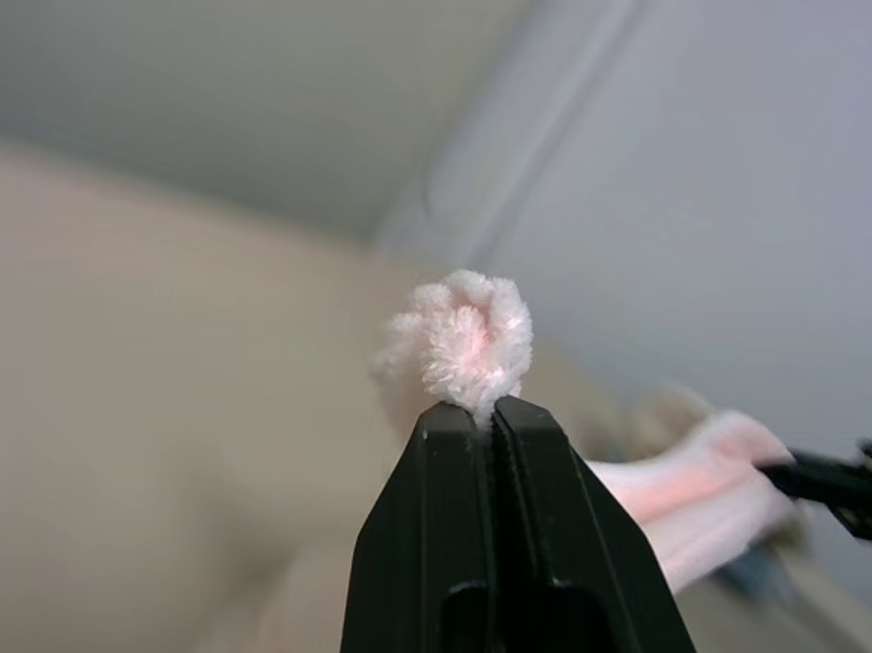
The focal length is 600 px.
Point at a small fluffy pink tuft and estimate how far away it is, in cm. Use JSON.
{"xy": [460, 347], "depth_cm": 9.6}
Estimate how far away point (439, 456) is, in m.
0.072
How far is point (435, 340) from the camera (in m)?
0.098
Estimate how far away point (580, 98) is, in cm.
91.9
